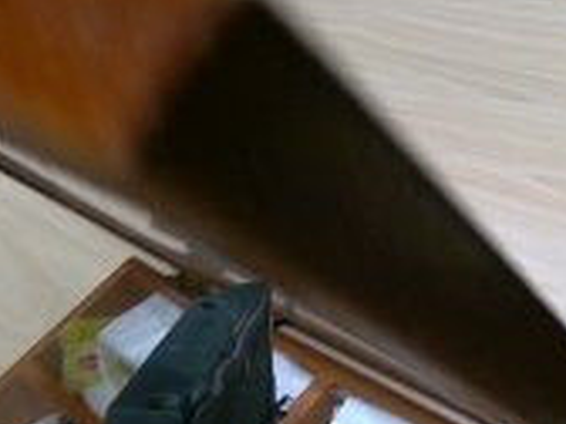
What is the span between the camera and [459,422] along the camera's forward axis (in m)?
0.21

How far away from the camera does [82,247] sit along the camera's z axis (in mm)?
453

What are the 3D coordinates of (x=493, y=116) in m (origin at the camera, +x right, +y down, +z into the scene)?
(0.117, -0.053, 0.399)

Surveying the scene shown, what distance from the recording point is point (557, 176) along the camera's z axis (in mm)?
348

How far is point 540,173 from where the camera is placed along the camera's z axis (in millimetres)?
354

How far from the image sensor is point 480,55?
44.7 centimetres

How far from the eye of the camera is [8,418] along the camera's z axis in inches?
12.28

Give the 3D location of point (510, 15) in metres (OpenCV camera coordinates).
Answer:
(0.147, -0.127, 0.469)

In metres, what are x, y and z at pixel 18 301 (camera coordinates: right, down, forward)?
(-0.146, 0.052, 0.438)

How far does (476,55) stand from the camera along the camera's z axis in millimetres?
449

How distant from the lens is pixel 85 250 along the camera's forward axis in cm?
44.9

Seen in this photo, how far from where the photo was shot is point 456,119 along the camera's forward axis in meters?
0.41
